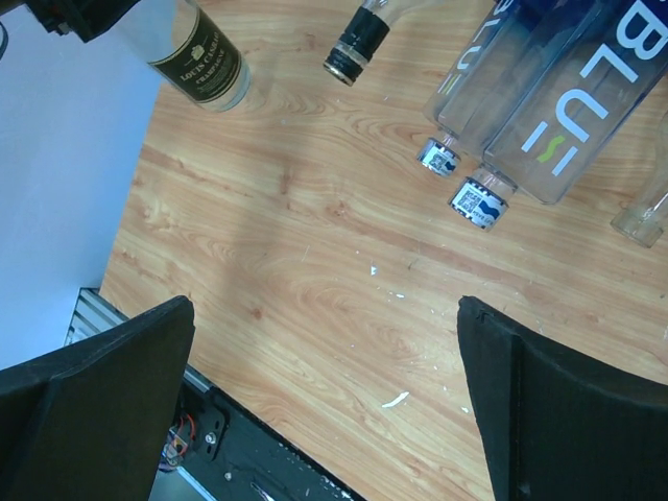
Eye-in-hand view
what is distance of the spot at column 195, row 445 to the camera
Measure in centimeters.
Roughly 59.7 centimeters
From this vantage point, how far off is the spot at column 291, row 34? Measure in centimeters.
Roughly 58.4 centimeters
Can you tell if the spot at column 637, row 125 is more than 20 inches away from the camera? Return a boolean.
False
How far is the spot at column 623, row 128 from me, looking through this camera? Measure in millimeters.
Roughly 369 millimeters
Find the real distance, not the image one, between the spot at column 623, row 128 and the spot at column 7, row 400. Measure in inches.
Roughly 17.3 inches
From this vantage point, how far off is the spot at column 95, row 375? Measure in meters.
Roughly 0.091 meters
